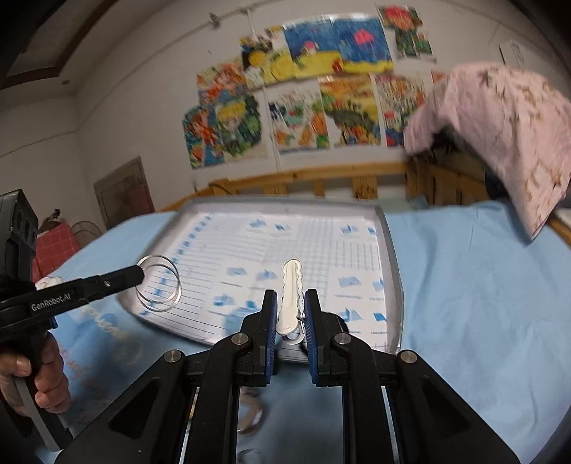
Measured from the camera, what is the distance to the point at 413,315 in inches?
8.04

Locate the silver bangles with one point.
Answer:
(158, 283)

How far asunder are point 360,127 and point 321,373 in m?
1.09

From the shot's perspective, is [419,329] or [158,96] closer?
[419,329]

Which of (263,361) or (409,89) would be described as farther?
(409,89)

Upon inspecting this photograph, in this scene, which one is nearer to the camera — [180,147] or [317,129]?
[317,129]

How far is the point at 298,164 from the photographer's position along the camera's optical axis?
1.07 metres

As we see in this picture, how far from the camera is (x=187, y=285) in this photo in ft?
0.92

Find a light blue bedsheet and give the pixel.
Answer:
(481, 303)

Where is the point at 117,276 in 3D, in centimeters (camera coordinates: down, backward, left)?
(3.0, -14.4, 14.4)

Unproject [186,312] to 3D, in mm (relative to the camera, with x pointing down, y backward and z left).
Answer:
(91, -247, 127)

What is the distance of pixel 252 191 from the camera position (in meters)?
1.15

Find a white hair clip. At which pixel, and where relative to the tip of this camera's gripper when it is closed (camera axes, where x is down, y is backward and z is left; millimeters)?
(290,296), offset (-5, 6, -1)

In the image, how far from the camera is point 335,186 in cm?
104.5

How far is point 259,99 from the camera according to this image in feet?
3.13

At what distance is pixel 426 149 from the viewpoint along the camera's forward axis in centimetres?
66.1

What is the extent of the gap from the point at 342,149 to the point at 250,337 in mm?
1063

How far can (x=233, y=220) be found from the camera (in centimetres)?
37.9

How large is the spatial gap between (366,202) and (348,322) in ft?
0.67

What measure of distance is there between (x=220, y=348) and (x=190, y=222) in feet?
1.21
